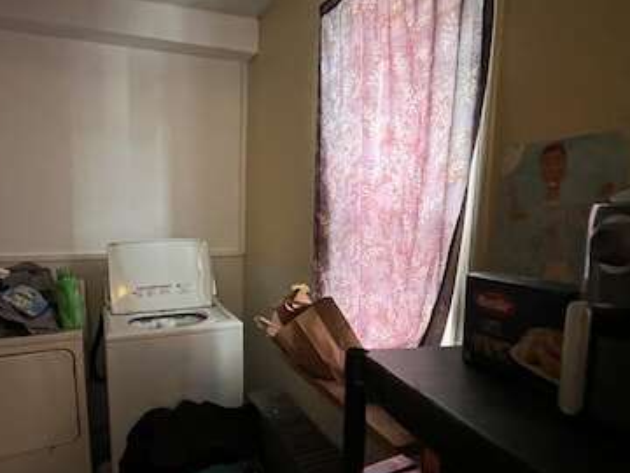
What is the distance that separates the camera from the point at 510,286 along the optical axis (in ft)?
2.35

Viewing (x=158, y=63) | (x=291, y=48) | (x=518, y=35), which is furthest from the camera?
(x=158, y=63)

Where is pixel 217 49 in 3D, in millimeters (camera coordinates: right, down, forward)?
(-601, -1101, 2658)

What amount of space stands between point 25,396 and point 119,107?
1684 millimetres

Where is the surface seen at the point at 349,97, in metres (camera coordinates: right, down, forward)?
(0.11, -0.49, 1.63)

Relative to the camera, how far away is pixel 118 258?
2283 millimetres

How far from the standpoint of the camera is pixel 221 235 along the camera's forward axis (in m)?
2.91

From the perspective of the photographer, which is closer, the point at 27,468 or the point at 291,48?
the point at 27,468

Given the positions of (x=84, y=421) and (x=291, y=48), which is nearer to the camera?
(x=84, y=421)

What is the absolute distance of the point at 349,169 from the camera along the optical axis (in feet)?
5.39

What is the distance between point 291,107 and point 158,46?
101 cm

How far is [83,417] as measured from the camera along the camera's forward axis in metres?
1.87

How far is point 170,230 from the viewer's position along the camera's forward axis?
9.08ft

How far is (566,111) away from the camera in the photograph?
3.16 feet

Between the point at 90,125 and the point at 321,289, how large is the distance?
5.71 feet

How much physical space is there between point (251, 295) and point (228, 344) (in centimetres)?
73

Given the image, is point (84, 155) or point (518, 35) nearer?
point (518, 35)

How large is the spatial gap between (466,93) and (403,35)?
35 cm

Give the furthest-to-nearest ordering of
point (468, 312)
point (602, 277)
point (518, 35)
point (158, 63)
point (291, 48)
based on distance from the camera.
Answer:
point (158, 63) → point (291, 48) → point (518, 35) → point (468, 312) → point (602, 277)

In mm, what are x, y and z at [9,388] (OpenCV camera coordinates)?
(-1301, 644, 1705)

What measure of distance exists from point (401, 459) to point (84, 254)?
2.32 metres

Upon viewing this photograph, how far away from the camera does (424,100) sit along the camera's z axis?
1278 millimetres

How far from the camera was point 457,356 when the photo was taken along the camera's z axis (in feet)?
2.59
